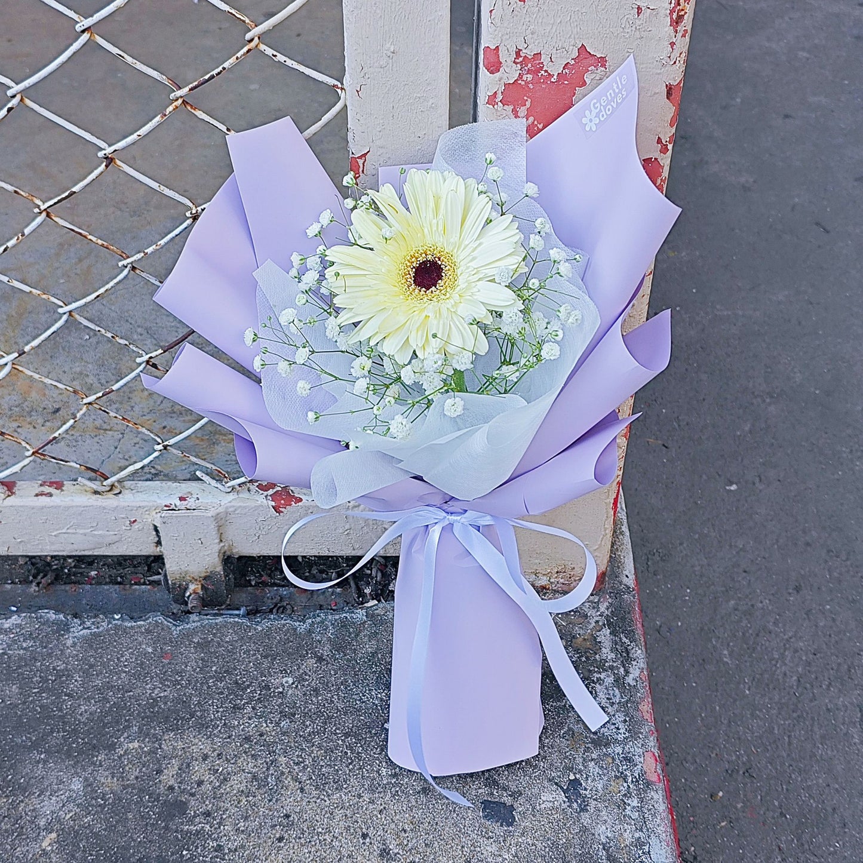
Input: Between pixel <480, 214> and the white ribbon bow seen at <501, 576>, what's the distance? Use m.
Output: About 0.208 meters.
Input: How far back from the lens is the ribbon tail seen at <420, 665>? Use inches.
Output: About 29.4 inches from the camera.
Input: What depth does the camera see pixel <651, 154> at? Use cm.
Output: Roughly 74.6 centimeters from the viewpoint.
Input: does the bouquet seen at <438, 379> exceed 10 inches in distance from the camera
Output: yes
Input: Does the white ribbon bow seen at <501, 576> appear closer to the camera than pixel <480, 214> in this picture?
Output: no
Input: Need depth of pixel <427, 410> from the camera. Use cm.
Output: Somewhere near 66.7 centimeters.
